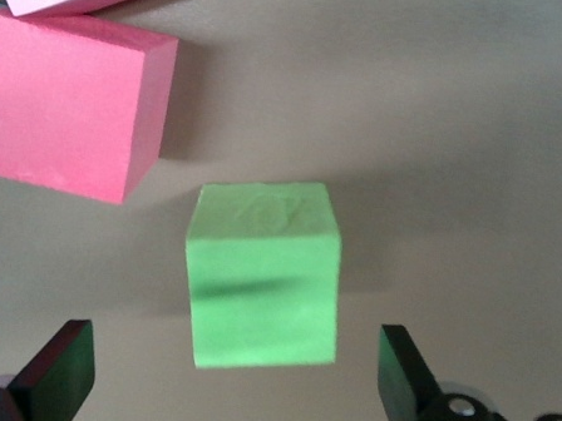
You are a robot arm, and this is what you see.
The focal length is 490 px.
Question: Is the pink block seen at (69,90) the wrong answer to 'which is more to the left in this image, the pink block seen at (69,90) or the green block seen at (265,241)?'
a: yes
b: no
Answer: b

Question: If you reflected this image in a mirror held along its side edge, would the reflection show the pink block seen at (69,90) to the right or left of the green block seen at (265,241)?
a: left
b: right
Answer: b

Question: If a gradient fades the image to black at its bottom edge, which of the green block seen at (265,241) or the pink block seen at (69,90) would be dimmed more?
a: the green block
b: the pink block
Answer: a

